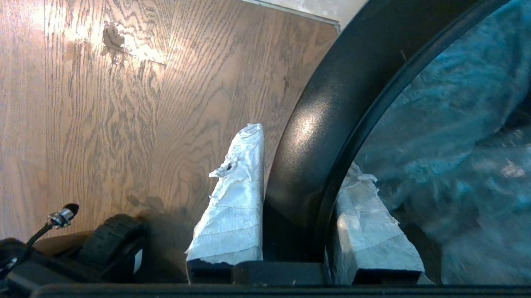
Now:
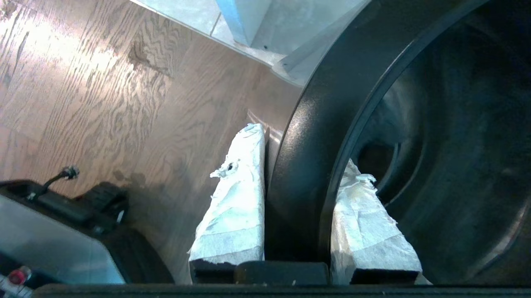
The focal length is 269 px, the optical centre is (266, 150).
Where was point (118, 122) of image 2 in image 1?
[115, 136]
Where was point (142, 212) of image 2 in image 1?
[169, 241]
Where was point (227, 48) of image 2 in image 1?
out of view
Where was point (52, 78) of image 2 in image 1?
[33, 93]
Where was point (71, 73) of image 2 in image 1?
[49, 82]
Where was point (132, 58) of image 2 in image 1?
[108, 47]
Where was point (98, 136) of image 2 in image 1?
[99, 156]
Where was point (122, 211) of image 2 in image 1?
[139, 251]
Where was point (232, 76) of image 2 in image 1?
[244, 44]
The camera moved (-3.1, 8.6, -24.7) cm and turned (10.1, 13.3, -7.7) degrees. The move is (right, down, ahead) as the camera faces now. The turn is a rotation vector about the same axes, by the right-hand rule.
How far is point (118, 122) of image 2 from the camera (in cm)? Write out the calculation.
Match in image 1: (115, 136)
Lens distortion: small
With the camera's turn undone = (115, 136) rotated by (-10.1, -13.3, 7.7) degrees = (20, 157)
Shift in x = 20 − 118 = -98 px
Pixels from centre = 20 − 266 = -246 px
Depth = (focal length × move right − pixels from centre × move ahead) / shift = (269 × (-3.1) − (-246) × (-24.7)) / (-98) = (-833.9 − 6076.2) / (-98) = -6910.1 / (-98) = 70.5 cm
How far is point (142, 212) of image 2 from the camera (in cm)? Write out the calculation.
Match in image 1: (169, 241)
Lens distortion: small
With the camera's turn undone = (169, 241) rotated by (-10.1, -13.3, 7.7) degrees = (60, 293)
Shift in x = 60 − 142 = -82 px
Pixels from centre = 60 − 266 = -206 px
Depth = (focal length × move right − pixels from centre × move ahead) / shift = (269 × (-3.1) − (-206) × (-24.7)) / (-82) = (-833.9 − 5088.2) / (-82) = -5922.1 / (-82) = 72.2 cm
